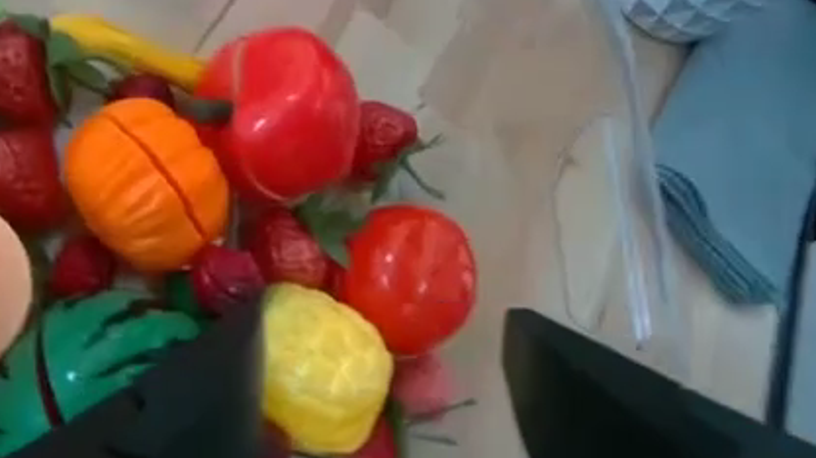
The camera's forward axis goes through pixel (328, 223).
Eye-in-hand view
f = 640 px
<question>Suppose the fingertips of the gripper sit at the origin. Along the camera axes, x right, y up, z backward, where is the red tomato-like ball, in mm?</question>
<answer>(16, 1, -105)</answer>
